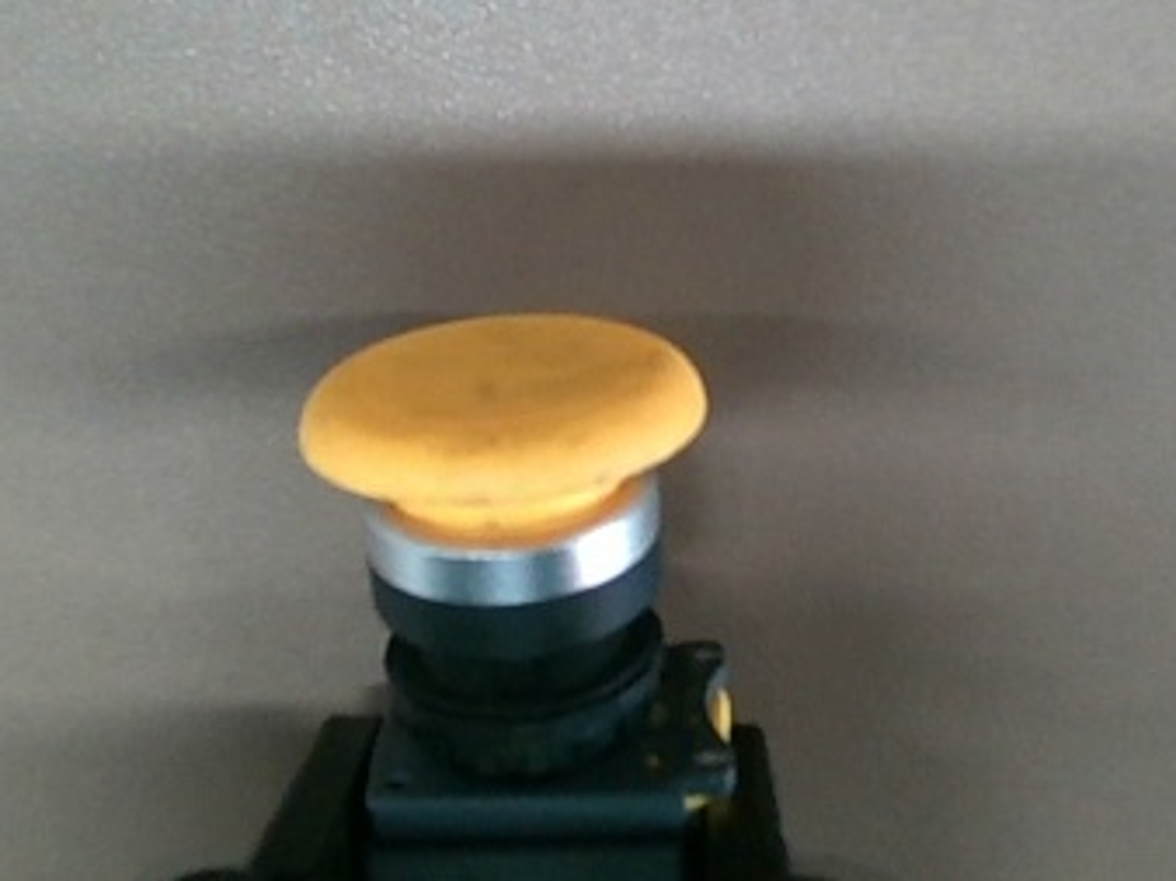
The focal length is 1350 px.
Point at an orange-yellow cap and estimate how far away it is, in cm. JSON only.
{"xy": [502, 430], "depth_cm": 12.5}
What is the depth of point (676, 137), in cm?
15.2
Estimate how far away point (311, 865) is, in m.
0.126
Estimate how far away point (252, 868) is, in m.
0.125
